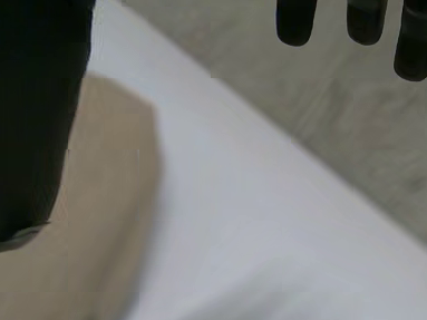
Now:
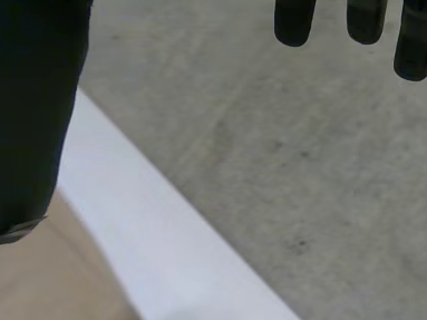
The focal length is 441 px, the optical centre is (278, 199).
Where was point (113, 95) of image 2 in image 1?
[236, 72]
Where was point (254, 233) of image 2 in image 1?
[375, 176]
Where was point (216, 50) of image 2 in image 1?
[324, 18]
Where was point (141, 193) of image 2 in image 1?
[277, 152]
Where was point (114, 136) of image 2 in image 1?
[243, 107]
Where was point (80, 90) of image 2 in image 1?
[208, 72]
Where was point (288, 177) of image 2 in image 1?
[401, 123]
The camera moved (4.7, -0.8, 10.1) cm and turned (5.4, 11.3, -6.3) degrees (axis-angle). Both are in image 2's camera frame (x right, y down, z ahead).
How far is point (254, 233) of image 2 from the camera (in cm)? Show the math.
Same point in image 1: (375, 176)
Lens distortion: small
Corrected for the turn = (375, 176) rotated by (-5.4, -11.3, 6.3) degrees = (286, 224)
Disparity in x = 286 - 254 = 32 px
Pixels from centre = 286 - 278 = 8 px
Depth = (focal length * move right - pixels from centre * move ahead) / disparity = (441 * 4.7 - 8 * 10.1) / 32 = (2072.7 - 80.8) / 32 = 1991.9 / 32 = 62.2 cm
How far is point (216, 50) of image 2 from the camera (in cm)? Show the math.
Same point in image 1: (324, 18)
Lens distortion: small
Corrected for the turn = (324, 18) rotated by (-5.4, -11.3, 6.3) degrees = (253, 67)
Disparity in x = 253 - 216 = 37 px
Pixels from centre = 253 - 278 = -25 px
Depth = (focal length * move right - pixels from centre * move ahead) / disparity = (441 * 4.7 - (-25) * 10.1) / 37 = (2072.7 - (-252.5)) / 37 = 2325.2 / 37 = 62.8 cm
